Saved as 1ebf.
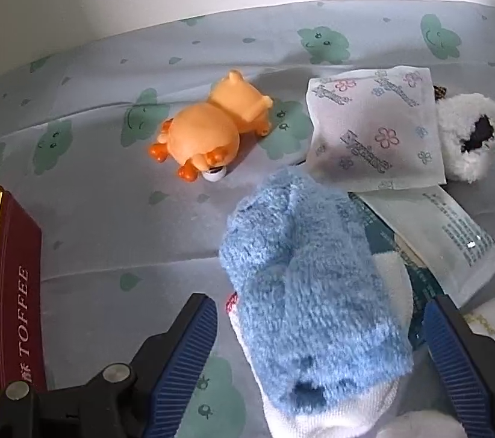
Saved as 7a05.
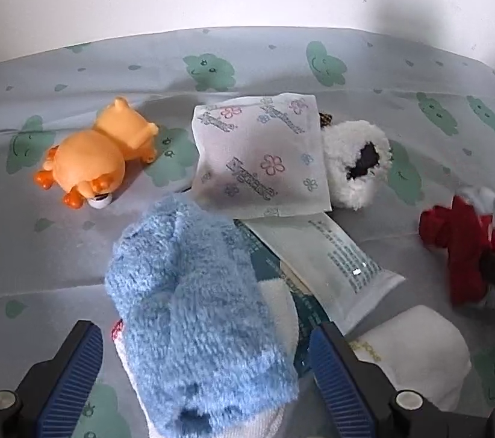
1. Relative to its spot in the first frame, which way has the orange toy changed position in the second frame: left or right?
left
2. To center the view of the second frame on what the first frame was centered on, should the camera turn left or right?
left
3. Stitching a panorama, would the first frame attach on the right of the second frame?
no
